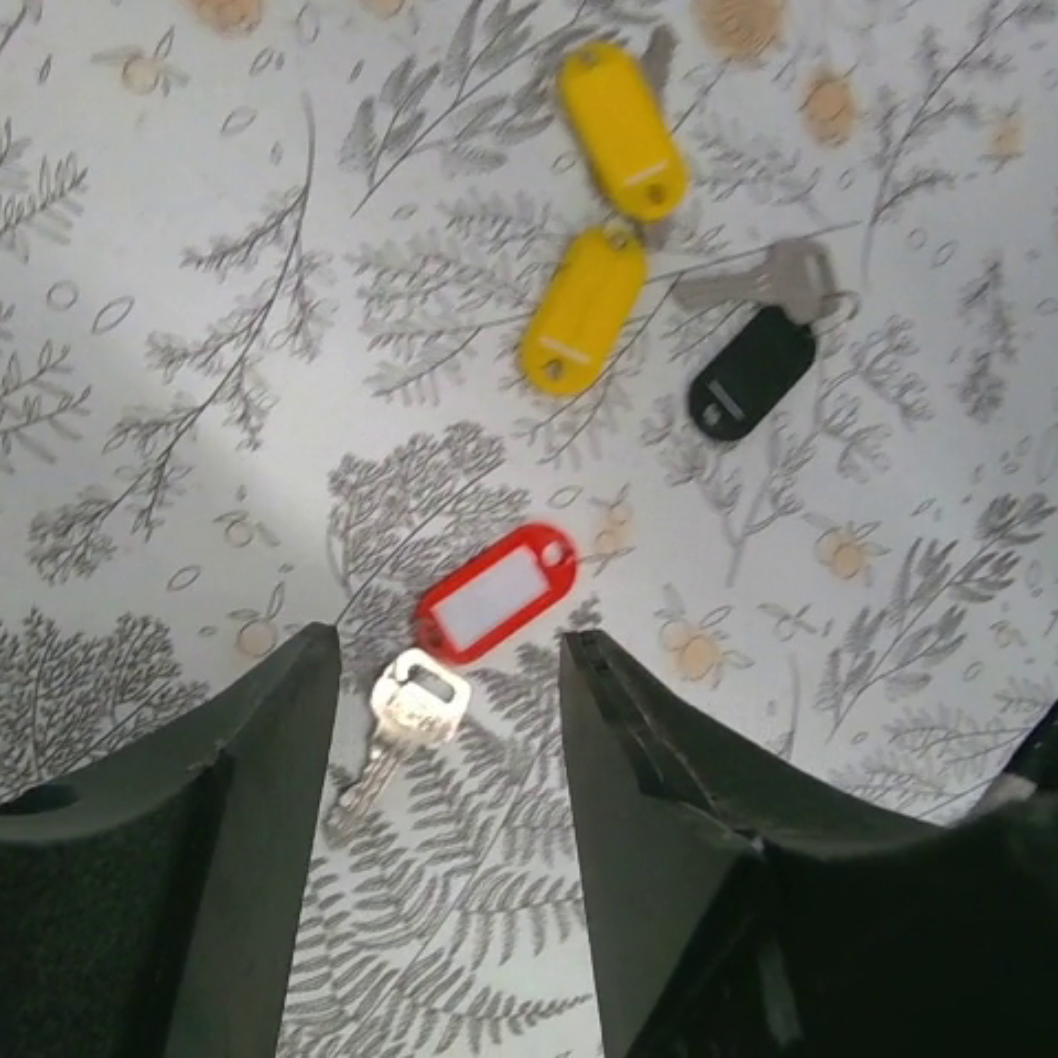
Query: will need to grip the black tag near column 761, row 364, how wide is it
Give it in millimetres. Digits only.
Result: 22
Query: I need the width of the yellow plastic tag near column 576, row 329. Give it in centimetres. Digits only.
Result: 2.1
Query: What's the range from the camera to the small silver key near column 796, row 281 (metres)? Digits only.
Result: 0.250
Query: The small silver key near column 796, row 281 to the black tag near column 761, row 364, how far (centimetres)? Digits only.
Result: 3.0
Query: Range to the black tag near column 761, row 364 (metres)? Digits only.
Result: 0.243
